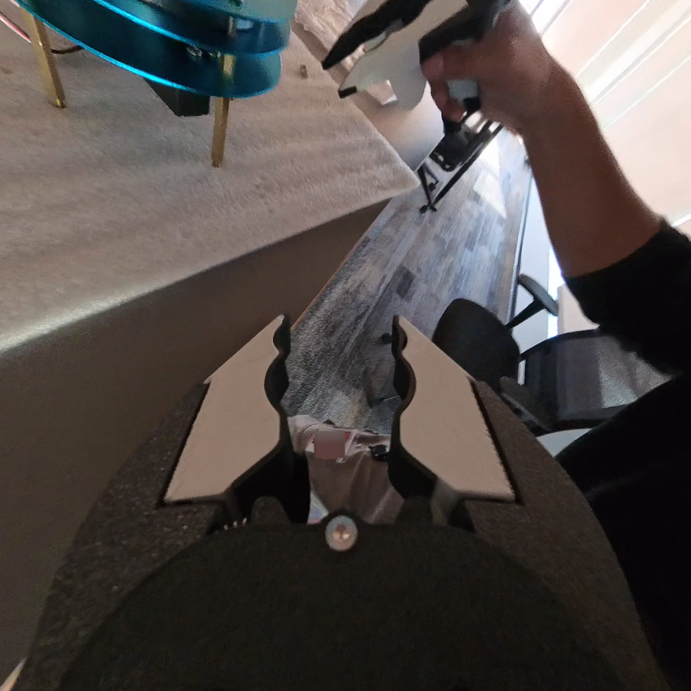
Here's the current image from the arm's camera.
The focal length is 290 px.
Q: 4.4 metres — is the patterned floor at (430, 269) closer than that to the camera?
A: yes
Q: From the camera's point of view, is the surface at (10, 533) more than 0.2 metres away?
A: no
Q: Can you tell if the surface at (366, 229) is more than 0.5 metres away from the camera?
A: no
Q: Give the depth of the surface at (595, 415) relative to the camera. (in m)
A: 0.972
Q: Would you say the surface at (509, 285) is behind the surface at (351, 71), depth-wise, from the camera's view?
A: yes
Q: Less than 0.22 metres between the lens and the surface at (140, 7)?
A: yes
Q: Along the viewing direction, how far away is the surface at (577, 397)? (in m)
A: 1.065
